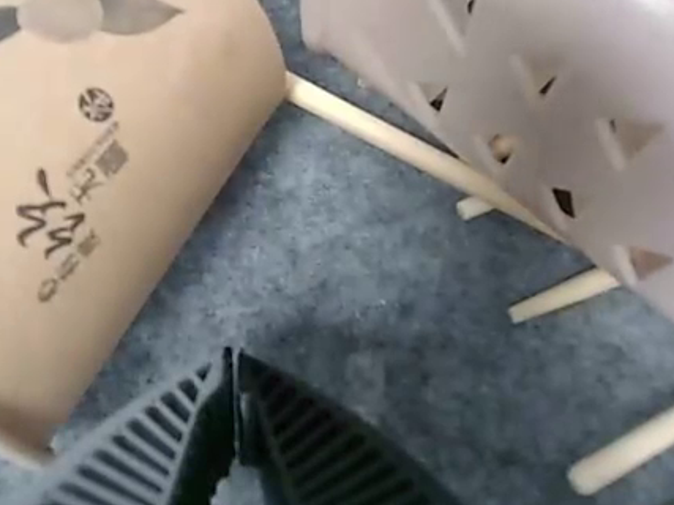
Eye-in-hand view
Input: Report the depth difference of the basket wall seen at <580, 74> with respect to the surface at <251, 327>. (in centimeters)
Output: Around -5.1cm
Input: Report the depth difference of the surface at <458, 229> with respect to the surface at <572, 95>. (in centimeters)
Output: Around 5.2cm
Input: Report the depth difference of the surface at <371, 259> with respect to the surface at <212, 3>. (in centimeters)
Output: Around 3.7cm
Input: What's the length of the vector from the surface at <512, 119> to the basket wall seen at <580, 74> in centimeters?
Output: Around 2.3cm
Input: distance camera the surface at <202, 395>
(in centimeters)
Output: Around 10.9cm
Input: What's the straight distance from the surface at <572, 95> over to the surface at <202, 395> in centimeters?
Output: Around 7.2cm
